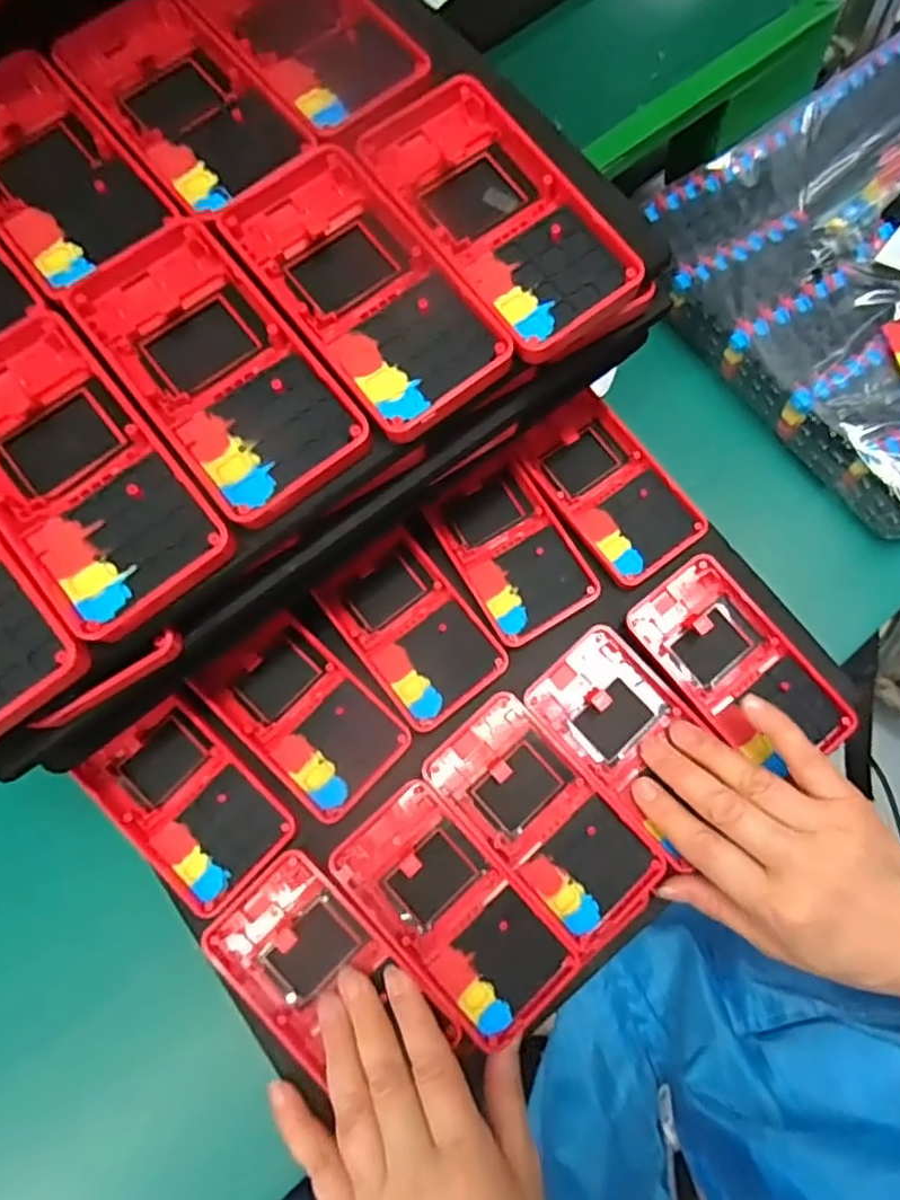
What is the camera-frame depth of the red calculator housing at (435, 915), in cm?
33.4
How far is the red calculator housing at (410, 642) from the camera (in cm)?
36.9
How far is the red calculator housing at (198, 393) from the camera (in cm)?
26.4
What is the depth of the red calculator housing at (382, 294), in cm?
27.3
